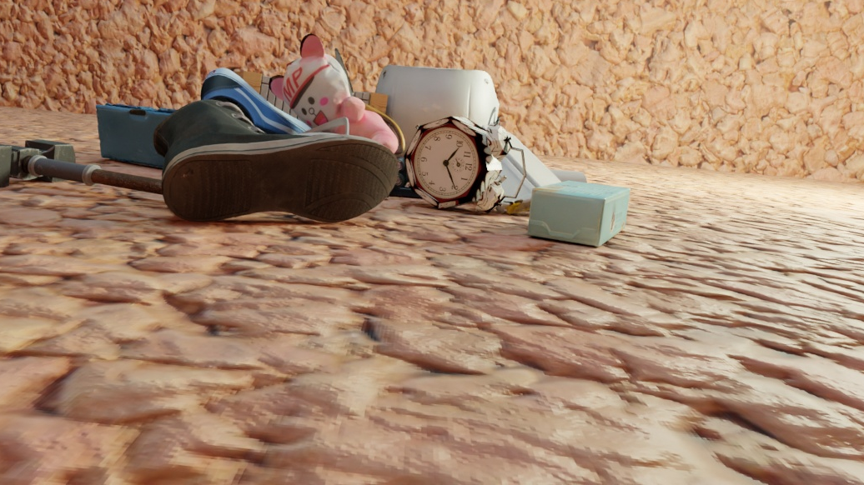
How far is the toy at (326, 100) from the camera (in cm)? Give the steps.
Opposite edges: (299, 47), (399, 148)
Actual span ≈ 21.2 cm
Apparent span = √((399 − 299)² + (148 − 47)²) = 142 px
Focal length ≈ 770 px
Depth = focal length × actual span / apparent span = 770 × 21.2 / 142 = 115.0 cm
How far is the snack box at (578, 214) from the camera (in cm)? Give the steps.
Opposite edges: (529, 207), (626, 220)
Actual span ≈ 10.6 cm
Apparent span = √((626 − 529)² + (220 − 207)²) = 98 px
Depth = focal length × actual span / apparent span = 770 × 10.6 / 98 = 83.3 cm
